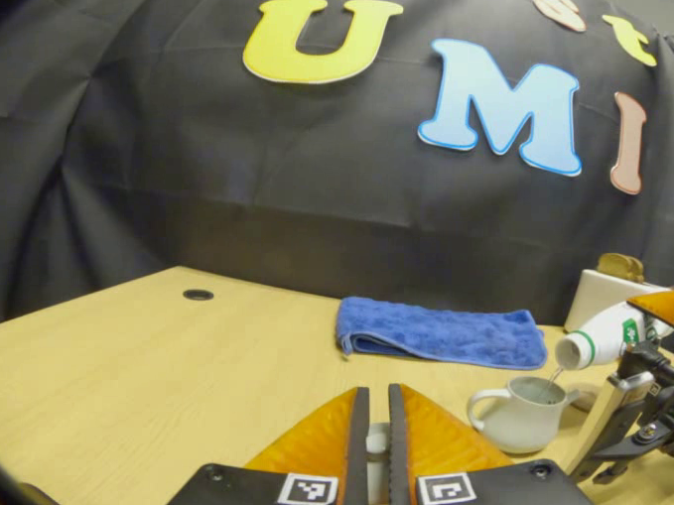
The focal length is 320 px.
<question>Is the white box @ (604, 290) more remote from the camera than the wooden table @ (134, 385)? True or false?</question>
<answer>true</answer>
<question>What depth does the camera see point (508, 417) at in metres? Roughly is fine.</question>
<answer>~0.22m</answer>
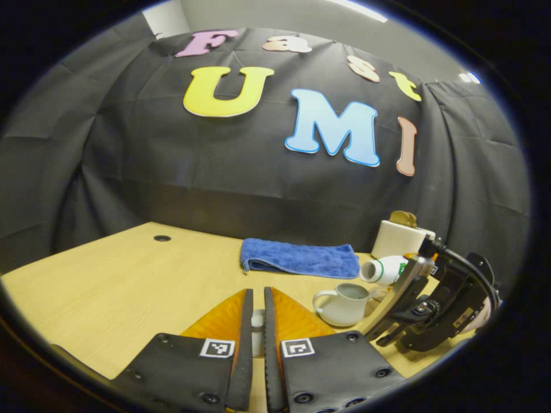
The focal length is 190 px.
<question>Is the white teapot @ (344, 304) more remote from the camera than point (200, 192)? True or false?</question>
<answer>false</answer>
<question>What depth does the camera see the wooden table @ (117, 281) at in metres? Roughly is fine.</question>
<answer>~0.23m</answer>
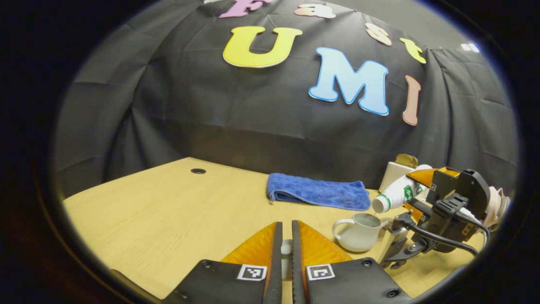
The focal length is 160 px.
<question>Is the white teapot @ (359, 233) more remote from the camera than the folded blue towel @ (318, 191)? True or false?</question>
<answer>false</answer>
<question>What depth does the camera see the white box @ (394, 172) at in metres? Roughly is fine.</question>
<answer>~0.55m</answer>
